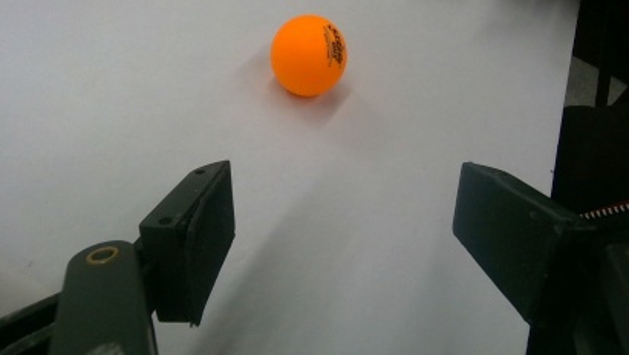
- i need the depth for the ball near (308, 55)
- Roughly 15.9 centimetres.
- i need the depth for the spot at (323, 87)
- Roughly 17.0 centimetres.
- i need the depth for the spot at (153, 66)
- Roughly 18.0 centimetres.
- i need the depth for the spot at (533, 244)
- Roughly 7.3 centimetres.
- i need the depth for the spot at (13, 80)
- Roughly 16.1 centimetres.
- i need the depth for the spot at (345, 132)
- Roughly 18.1 centimetres.
